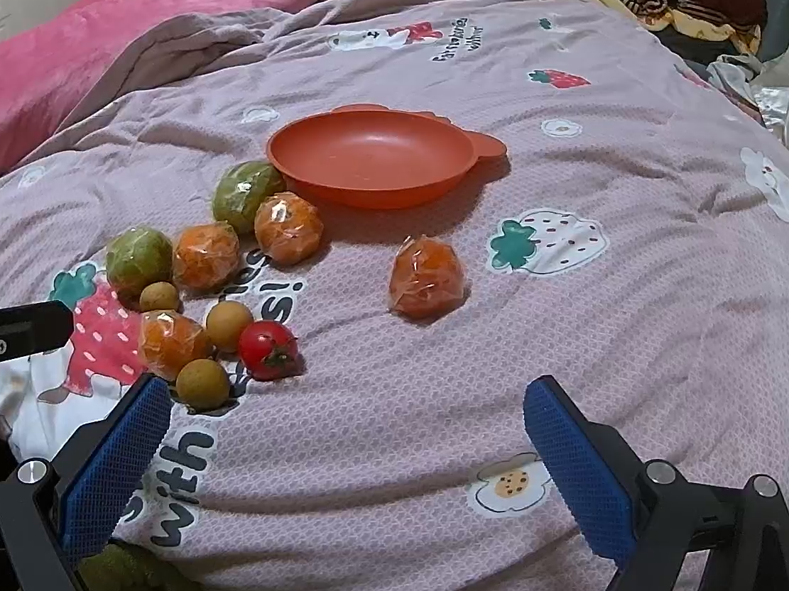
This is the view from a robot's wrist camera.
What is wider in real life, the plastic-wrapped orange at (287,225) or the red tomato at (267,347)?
the plastic-wrapped orange
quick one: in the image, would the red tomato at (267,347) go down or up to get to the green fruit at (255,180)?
up
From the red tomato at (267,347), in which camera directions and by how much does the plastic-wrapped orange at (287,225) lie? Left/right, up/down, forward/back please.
right by 0.3 centimeters, up by 6.0 centimeters, forward by 5.1 centimeters
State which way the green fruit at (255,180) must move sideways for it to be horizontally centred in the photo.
right
